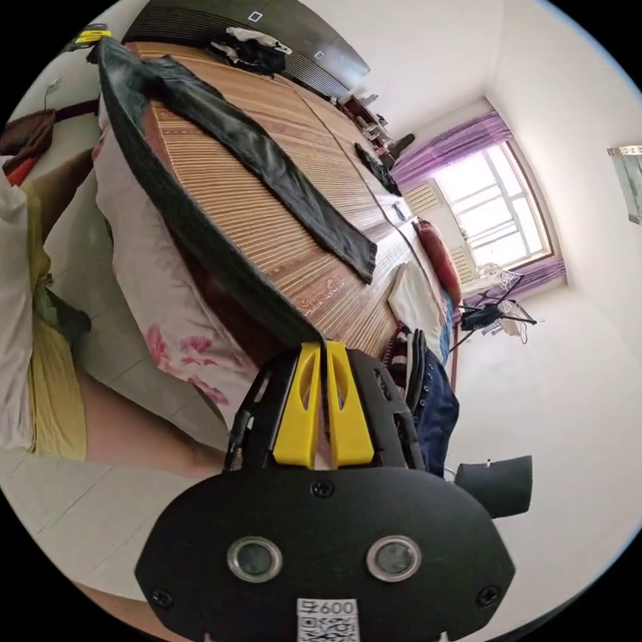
What depth would a depth sensor at the camera report for the spot at (439, 140)?
(1) 0.25 metres
(2) 2.57 metres
(3) 1.18 metres
(4) 0.55 metres
2
What depth would a depth sensor at the camera report for the spot at (368, 181)?
(1) 0.75 metres
(2) 1.06 metres
2
What depth would a depth sensor at the camera report for the spot at (326, 269)?
(1) 0.90 metres
(2) 0.52 metres
2
What depth would a depth sensor at the camera report for the spot at (468, 162)?
(1) 12.52 metres
(2) 2.65 metres
(3) 5.76 metres
2
What depth would a depth sensor at the camera report for the spot at (469, 348)?
(1) 2.94 metres
(2) 5.48 metres
(3) 10.19 metres
(4) 18.98 metres
1
